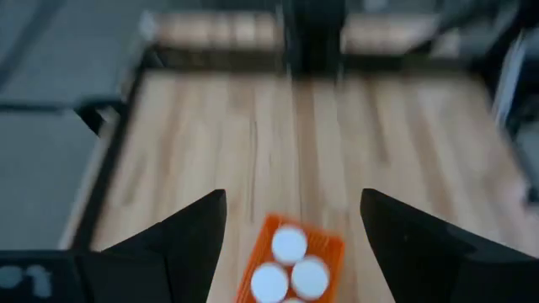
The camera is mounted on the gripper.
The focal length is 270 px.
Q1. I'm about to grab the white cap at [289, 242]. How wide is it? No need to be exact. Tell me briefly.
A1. About 4 cm, judging by the image.

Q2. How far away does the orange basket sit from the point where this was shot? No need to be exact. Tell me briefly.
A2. About 36 cm from the camera.

